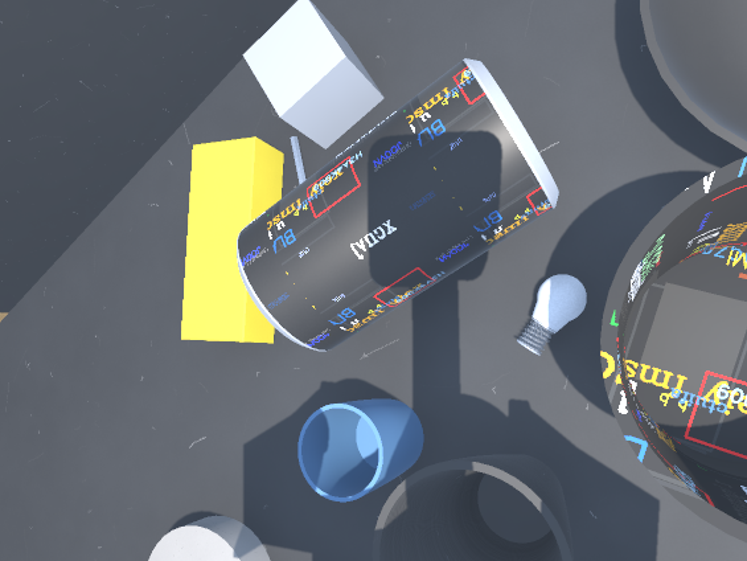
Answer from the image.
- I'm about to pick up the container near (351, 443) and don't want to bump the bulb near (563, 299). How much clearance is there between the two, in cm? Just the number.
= 5.9
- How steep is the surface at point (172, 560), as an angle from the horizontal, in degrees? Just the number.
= 0
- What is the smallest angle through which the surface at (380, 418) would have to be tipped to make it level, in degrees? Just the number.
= 90
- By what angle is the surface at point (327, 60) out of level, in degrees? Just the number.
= 0
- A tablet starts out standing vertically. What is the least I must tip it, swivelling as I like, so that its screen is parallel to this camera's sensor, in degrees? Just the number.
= 63
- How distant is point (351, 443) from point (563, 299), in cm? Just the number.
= 11.9
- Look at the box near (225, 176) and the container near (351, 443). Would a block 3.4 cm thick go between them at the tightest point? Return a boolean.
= true
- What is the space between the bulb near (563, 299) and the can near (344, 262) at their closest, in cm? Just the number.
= 2.3
